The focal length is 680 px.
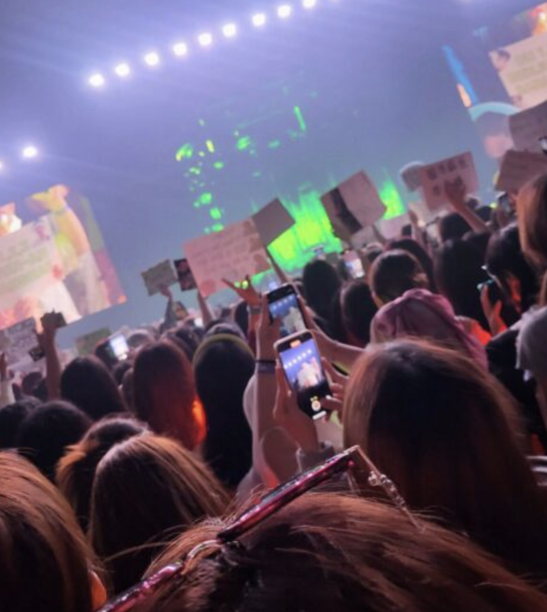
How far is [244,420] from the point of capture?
2.60 m

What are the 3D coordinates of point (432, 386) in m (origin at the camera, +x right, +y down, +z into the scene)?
(0.28, 0.14, 1.23)

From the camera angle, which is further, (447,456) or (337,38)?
(337,38)

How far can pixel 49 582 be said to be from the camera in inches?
38.1

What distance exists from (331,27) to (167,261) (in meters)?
13.0

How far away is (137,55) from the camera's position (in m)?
13.2

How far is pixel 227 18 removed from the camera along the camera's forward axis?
42.8 ft

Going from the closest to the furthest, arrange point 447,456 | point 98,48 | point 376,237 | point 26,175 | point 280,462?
point 447,456 → point 280,462 → point 376,237 → point 98,48 → point 26,175

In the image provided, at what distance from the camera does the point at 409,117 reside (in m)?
18.1

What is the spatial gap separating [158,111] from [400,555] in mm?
18575

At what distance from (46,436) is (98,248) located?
1174 centimetres

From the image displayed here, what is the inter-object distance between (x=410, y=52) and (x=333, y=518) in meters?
18.4

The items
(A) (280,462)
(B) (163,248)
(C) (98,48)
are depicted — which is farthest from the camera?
(B) (163,248)

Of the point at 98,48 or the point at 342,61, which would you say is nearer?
the point at 98,48

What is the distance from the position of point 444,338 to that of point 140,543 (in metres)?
1.24

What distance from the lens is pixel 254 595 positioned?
18.2 inches

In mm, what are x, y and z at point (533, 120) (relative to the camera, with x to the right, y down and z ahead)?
(1702, -1215, 4473)

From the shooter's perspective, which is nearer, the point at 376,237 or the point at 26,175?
the point at 376,237

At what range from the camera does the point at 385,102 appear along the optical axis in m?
18.3

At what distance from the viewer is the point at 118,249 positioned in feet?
64.2

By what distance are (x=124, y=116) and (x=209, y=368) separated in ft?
54.0

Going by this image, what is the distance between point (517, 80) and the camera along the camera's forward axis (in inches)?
267

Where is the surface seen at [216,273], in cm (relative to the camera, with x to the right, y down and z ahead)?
(-44, -25, 529)
